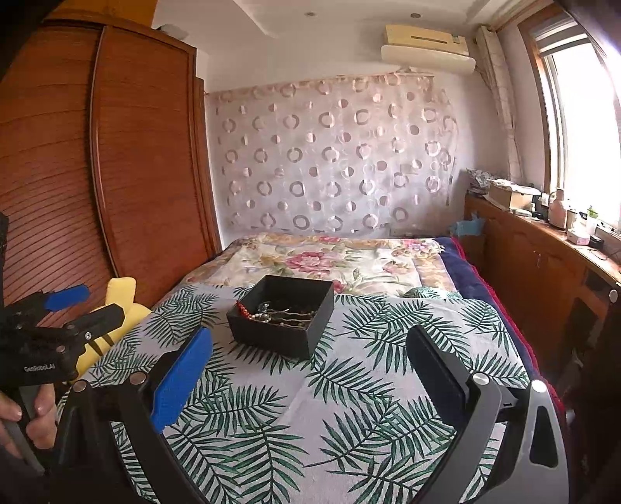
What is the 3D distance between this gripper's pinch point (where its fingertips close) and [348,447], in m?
0.167

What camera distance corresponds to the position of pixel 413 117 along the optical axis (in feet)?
5.489

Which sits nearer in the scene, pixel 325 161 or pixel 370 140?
pixel 370 140

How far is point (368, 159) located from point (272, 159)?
87.8 cm

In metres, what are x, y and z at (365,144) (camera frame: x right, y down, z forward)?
(0.490, -1.016, 1.875)

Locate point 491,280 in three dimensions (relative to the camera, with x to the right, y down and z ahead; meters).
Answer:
(1.380, 0.147, 1.422)

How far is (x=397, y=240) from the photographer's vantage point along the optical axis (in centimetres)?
145.9

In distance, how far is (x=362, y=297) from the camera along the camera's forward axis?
0.438m

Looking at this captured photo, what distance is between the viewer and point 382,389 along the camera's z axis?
250mm

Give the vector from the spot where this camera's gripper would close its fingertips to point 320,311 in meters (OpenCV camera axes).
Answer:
(0.013, 0.035, 0.201)

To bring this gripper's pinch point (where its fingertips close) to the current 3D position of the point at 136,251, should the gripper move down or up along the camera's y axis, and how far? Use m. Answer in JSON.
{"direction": "up", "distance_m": 0.080}

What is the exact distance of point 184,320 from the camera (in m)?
0.406

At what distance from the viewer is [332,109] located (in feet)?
5.894

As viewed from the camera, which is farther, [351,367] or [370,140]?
[370,140]

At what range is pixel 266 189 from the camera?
2201 mm

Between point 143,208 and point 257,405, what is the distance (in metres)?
1.046

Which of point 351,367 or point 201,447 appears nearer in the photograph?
point 201,447

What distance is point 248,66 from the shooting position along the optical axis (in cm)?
171.6

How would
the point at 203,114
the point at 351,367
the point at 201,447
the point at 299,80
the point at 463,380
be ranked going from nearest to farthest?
the point at 463,380
the point at 201,447
the point at 351,367
the point at 299,80
the point at 203,114

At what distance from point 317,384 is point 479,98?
259.5 centimetres

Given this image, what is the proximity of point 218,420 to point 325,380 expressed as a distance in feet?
0.465

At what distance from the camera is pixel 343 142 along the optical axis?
1905mm

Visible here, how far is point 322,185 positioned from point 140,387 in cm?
217.3

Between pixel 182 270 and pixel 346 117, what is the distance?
1774mm

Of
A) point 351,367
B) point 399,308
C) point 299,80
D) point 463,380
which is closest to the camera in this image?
point 463,380

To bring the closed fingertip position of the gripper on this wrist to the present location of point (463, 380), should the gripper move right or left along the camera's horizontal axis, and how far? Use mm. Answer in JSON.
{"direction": "right", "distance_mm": 51}

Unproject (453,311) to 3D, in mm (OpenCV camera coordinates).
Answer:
(255, 88, 361)
